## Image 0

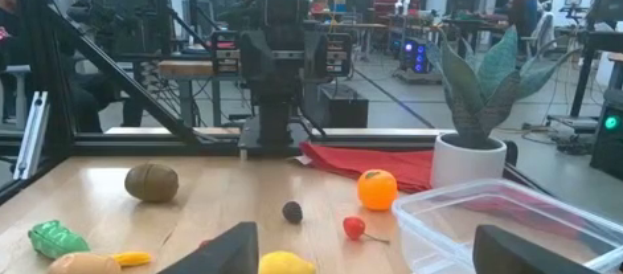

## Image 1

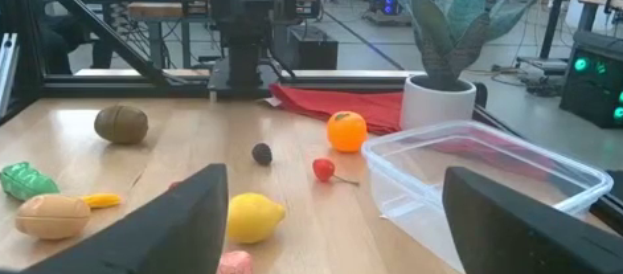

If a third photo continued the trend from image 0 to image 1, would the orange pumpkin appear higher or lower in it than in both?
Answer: Higher.
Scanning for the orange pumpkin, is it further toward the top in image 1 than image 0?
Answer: Yes.
